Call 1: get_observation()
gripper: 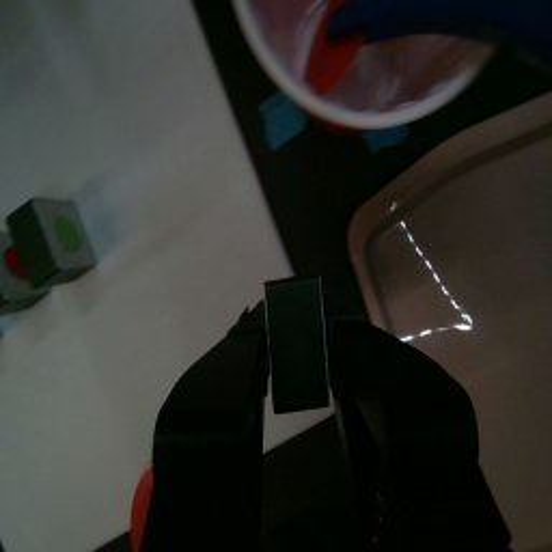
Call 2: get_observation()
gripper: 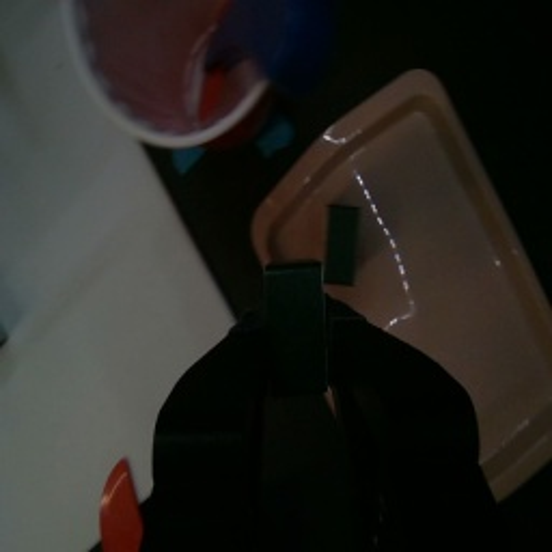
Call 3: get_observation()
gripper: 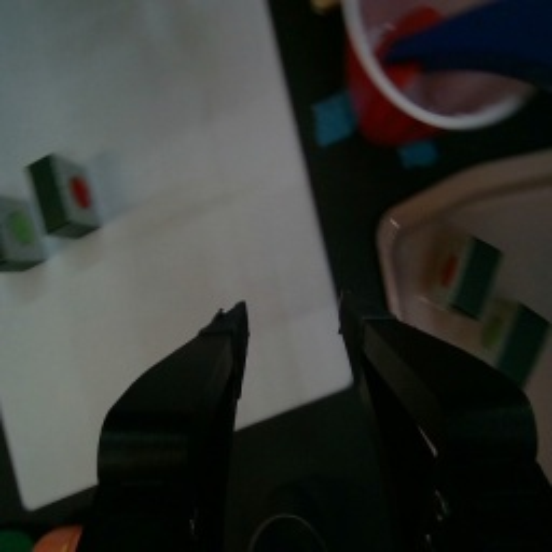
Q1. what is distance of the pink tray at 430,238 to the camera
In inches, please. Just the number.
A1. 9.6

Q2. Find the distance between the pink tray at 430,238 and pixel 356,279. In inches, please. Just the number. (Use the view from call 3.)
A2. 2.2

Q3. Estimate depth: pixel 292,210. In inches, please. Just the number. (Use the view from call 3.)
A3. 9.7

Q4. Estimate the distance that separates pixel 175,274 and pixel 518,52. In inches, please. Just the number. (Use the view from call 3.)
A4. 8.7

